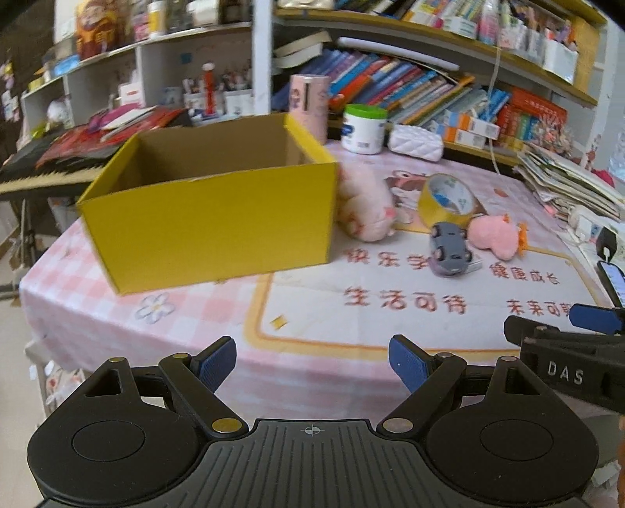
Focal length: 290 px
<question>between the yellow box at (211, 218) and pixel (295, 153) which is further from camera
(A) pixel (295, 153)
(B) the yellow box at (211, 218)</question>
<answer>A</answer>
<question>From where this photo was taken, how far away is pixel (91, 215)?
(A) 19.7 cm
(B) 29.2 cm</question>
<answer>A</answer>
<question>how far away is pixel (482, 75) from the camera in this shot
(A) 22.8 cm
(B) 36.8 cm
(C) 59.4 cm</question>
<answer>C</answer>
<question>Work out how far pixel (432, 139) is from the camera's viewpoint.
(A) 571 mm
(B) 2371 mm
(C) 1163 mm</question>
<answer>A</answer>
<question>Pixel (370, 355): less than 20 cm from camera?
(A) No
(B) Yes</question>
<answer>A</answer>
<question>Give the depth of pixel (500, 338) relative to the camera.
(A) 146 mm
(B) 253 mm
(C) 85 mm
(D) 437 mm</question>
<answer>B</answer>
